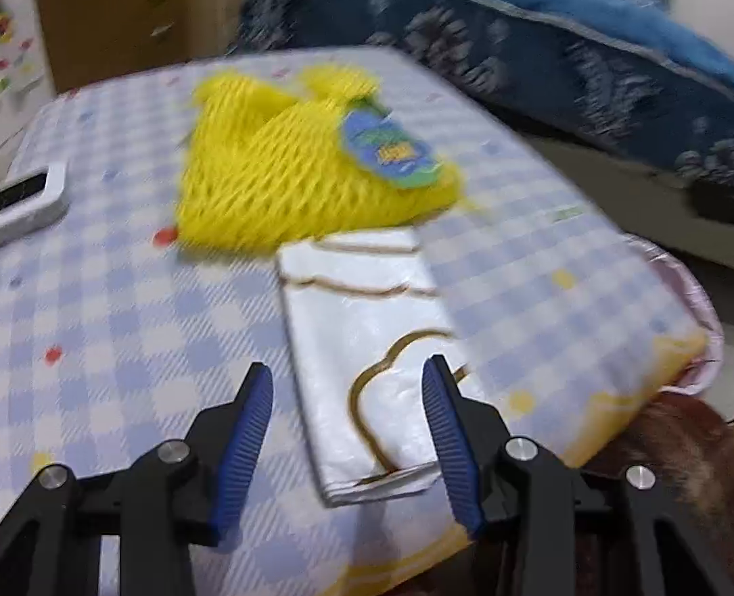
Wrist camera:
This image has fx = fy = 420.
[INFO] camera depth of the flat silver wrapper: 174 mm
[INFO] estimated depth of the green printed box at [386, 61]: not in the image
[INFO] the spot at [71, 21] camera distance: 927 mm
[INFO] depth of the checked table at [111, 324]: 172 mm
